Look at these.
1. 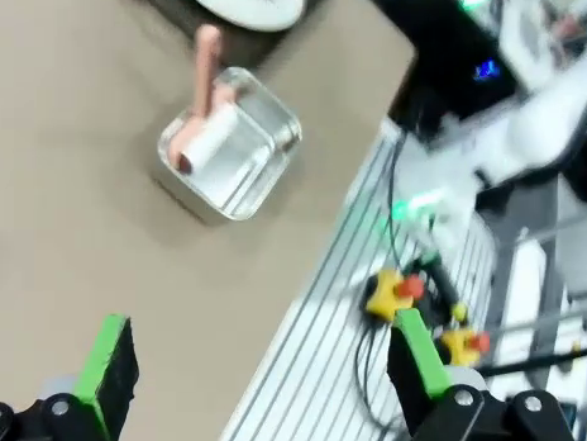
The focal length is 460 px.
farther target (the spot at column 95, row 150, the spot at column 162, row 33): spot at column 162, row 33
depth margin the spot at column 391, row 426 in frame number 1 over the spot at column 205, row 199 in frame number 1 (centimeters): 29
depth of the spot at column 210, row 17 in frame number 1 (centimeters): 62
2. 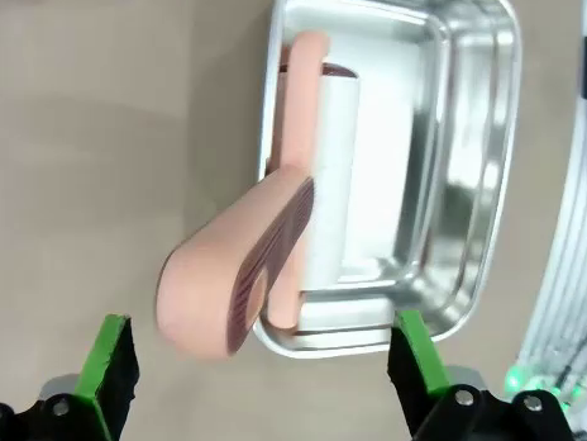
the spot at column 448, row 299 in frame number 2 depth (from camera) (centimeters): 25
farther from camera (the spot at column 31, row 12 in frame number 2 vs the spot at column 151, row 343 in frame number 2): spot at column 151, row 343 in frame number 2
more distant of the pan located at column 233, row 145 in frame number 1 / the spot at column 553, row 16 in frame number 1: spot at column 553, row 16 in frame number 1
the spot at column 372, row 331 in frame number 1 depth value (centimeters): 80
